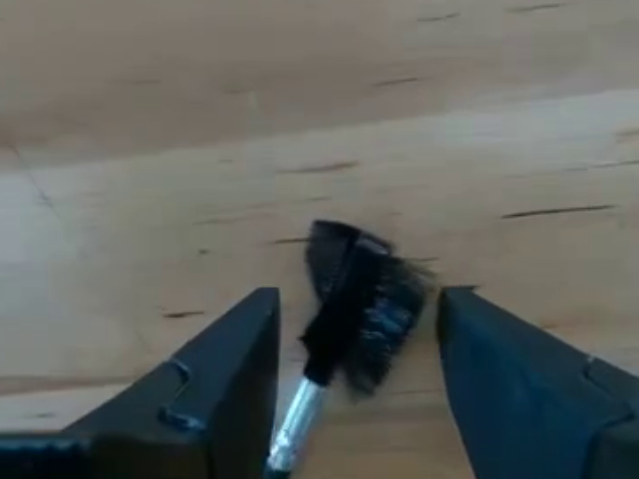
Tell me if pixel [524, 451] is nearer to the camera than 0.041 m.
No
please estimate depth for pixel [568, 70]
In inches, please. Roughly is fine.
4
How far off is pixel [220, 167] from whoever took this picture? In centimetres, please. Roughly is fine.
11
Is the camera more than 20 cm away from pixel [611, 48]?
No
